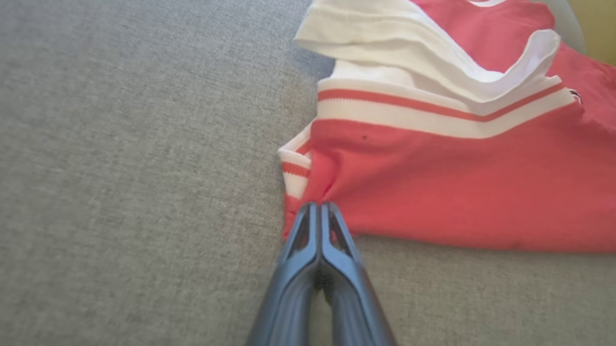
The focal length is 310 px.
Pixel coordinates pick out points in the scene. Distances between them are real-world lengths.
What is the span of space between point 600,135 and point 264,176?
203 mm

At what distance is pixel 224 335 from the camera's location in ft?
0.285

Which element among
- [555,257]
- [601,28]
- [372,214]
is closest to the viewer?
[372,214]

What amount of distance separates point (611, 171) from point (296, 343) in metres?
0.222

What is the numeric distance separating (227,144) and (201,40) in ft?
0.170

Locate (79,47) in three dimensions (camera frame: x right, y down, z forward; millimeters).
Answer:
(-83, -45, 111)

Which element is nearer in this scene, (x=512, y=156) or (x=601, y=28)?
(x=512, y=156)

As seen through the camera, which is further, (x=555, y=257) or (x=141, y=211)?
(x=555, y=257)

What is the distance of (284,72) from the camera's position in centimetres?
13.7

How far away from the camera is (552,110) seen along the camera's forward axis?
15.5 centimetres

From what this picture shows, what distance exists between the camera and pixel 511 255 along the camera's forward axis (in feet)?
0.439

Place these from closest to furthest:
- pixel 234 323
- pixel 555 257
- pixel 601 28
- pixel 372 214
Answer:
pixel 234 323 < pixel 372 214 < pixel 555 257 < pixel 601 28

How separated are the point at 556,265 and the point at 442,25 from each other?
0.159 metres

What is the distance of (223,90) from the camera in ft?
0.400

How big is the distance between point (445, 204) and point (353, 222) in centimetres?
4.6

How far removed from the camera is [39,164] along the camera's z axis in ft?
0.294

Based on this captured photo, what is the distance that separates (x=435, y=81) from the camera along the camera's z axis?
132 millimetres

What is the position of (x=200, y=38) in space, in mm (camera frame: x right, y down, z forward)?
(-45, -57, 131)

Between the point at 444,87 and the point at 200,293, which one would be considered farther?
the point at 444,87

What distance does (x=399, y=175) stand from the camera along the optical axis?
12.2cm

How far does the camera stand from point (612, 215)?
0.156 metres

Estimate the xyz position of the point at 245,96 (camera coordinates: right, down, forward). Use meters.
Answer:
(-0.025, -0.031, 0.124)

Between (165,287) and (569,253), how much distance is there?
18.7cm
